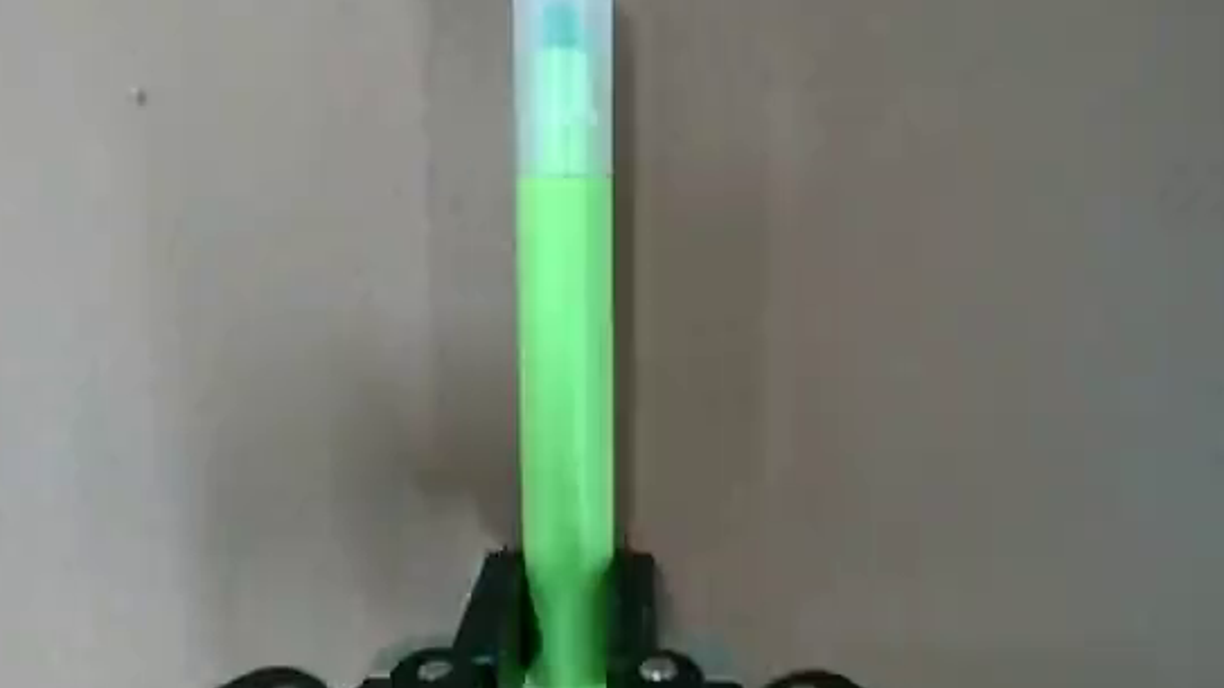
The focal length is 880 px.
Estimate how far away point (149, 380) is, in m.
0.156
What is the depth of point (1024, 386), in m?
0.156
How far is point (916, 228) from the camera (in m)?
0.151
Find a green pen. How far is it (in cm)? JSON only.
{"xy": [566, 341], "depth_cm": 13.3}
